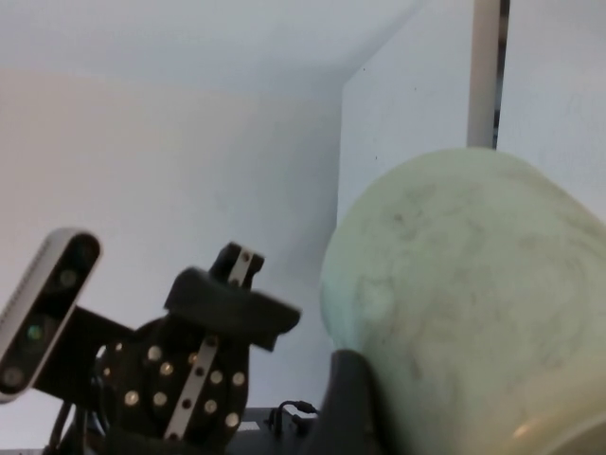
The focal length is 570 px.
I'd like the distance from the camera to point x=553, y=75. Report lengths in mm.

About 546 millimeters from the camera.

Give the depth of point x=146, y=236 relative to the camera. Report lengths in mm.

I'd estimate 1062 millimeters.

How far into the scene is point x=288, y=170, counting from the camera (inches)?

Approximately 44.3 inches.

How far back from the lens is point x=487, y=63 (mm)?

The depth is 619 millimeters.

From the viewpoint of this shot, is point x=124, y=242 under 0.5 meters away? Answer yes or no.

no

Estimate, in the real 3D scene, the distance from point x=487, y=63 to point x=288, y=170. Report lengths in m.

Close to 0.557 meters.

